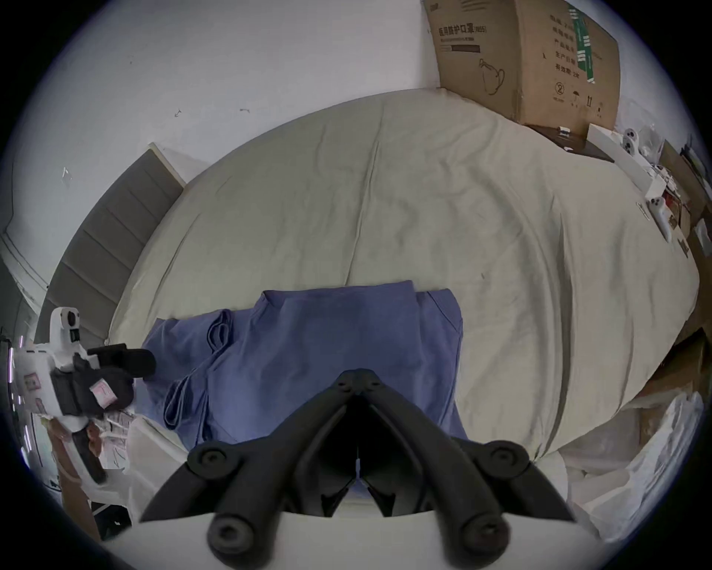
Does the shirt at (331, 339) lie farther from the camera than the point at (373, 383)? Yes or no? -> Yes
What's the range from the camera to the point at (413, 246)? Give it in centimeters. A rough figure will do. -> Roughly 22cm from the viewpoint.
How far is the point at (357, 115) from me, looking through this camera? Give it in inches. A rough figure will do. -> That's 21in.
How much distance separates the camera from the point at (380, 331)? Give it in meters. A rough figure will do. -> 0.17m, roughly.
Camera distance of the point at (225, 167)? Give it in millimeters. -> It's roughly 666mm from the lens.
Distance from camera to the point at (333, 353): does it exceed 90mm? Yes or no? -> Yes
